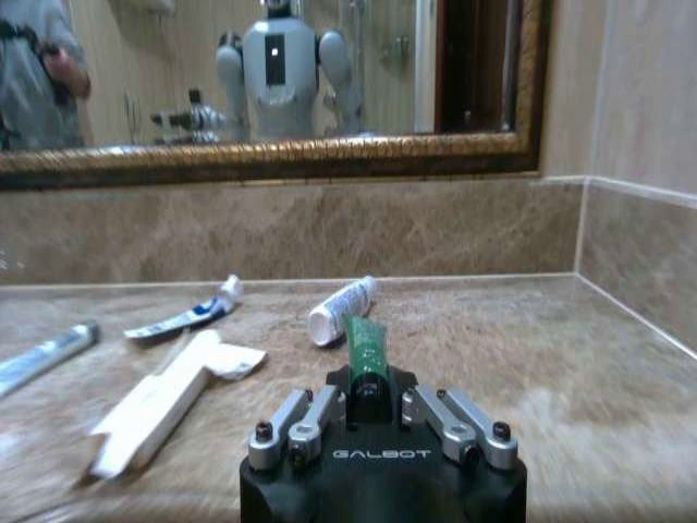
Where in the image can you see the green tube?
(364,353)

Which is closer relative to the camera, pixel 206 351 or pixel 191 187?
pixel 206 351

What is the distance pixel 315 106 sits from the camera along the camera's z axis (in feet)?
1.861

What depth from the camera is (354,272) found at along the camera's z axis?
605 millimetres

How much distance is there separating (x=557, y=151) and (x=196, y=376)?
22.63 inches

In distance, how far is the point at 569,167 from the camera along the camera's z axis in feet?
1.872

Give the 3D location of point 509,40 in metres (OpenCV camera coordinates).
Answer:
(0.239, -0.258, 0.530)

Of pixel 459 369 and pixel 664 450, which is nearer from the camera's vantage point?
pixel 664 450

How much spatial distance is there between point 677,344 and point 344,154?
45.9 cm

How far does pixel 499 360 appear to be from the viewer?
0.390 meters

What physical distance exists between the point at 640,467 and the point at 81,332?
0.579 metres

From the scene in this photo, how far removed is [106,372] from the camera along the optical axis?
1.304 feet

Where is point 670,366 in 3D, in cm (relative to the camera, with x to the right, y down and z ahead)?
(33.8, 7.7, 37.0)

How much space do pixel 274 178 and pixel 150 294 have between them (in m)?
0.250

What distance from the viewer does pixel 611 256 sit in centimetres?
50.9

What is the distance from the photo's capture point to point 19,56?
57.3 cm

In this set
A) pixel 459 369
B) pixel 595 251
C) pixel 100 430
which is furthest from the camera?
pixel 595 251

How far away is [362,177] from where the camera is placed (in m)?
0.574
